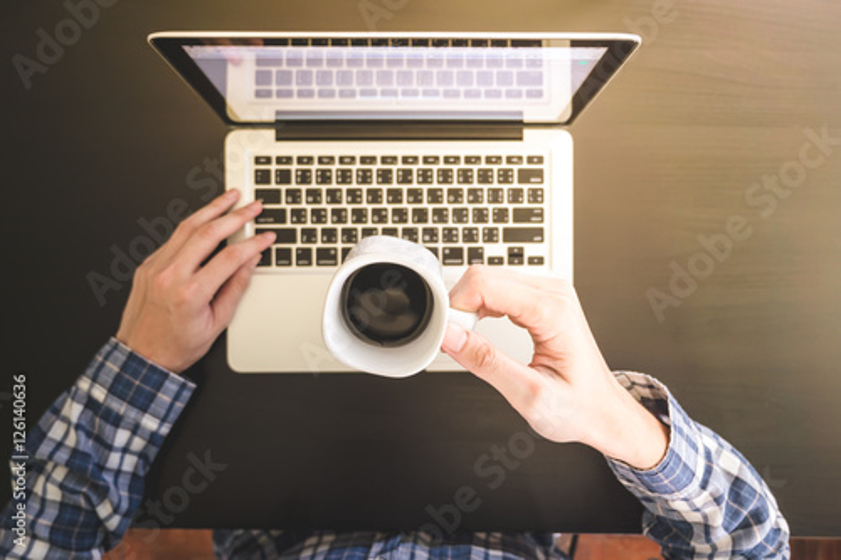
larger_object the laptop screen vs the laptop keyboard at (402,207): The laptop screen
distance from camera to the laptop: 55.2 cm
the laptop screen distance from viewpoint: 52.4 cm
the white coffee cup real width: 8.8 cm
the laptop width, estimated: 34.6 cm
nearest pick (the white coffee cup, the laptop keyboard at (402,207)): The white coffee cup
